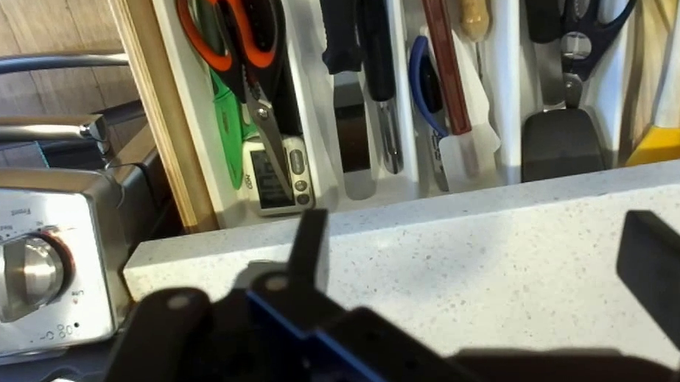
(1) What's the z-distance of the worktop at (439, 273) from the camera in inches? Digits only.
Solution: 16.2
(2) distance from the timer at (268, 193) to the worktop at (439, 273) in inches? Digits only.
Solution: 7.9
(3) Camera-to-black spatula at (561, 145) range in inches? Digits only.
Solution: 19.3
(4) Need the farther of the timer at (268, 193) and the brown-handled spatula at (449, 67) from the camera.
Solution: timer
(5) Given the point at (8, 85) and the point at (666, 150), return the one farther from the camera.
Solution: point at (8, 85)
(6) Give me the range from the camera to the point at (494, 68). In inches, please. Digits only.
Solution: 18.6
